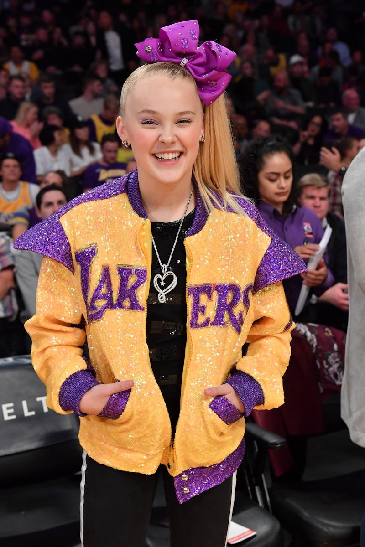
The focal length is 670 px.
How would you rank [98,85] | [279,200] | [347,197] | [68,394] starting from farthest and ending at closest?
[98,85] → [279,200] → [347,197] → [68,394]

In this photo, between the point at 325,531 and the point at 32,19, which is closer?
the point at 325,531

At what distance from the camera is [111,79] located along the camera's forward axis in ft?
30.1

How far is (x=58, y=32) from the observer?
9.51 m

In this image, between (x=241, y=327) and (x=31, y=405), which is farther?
(x=31, y=405)

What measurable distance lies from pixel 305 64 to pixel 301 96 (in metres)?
0.97

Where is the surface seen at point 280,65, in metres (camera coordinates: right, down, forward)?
(1.49, -3.14, 10.19)

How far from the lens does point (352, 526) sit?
2.16 meters

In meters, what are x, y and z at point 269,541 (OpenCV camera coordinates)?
(0.26, 0.81, 2.03)

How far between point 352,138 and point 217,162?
13.5 ft

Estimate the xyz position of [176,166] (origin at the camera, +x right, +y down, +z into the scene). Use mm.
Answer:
(-13, -231, 1446)

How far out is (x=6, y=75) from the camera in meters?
7.74

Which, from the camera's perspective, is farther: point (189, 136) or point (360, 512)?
point (360, 512)

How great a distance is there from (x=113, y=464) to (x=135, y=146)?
685mm

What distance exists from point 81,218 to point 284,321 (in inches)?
20.5

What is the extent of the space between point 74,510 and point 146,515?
76cm

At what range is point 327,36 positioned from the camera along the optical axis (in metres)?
11.0

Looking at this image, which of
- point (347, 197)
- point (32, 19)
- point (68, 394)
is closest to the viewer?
point (68, 394)

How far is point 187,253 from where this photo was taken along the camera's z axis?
58.1 inches

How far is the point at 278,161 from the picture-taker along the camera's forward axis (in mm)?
2939

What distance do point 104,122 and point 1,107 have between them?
1125mm

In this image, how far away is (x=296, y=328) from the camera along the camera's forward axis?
2781mm

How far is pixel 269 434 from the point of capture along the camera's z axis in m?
2.17
